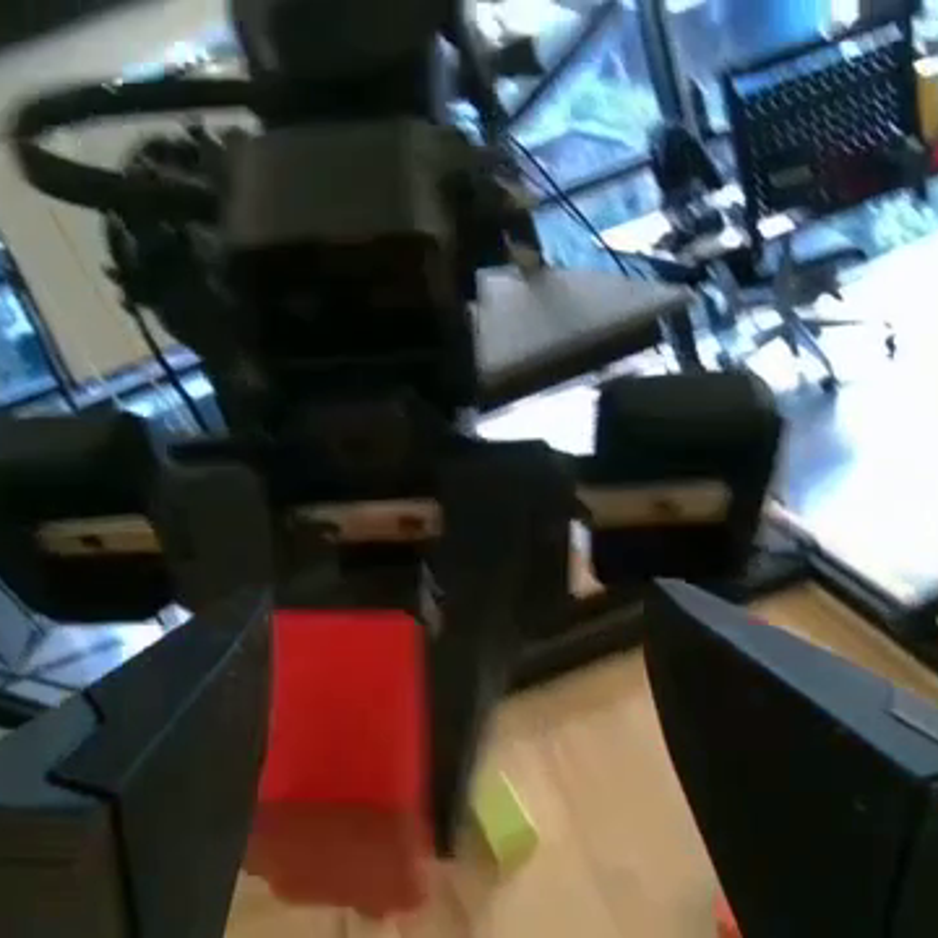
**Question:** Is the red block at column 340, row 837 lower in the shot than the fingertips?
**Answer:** Yes.

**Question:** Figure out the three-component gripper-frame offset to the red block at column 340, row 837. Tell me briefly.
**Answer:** 1.8 cm to the left, 4.3 cm down and 0.6 cm forward, gripper frame.

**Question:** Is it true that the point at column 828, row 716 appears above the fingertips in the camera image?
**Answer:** No.

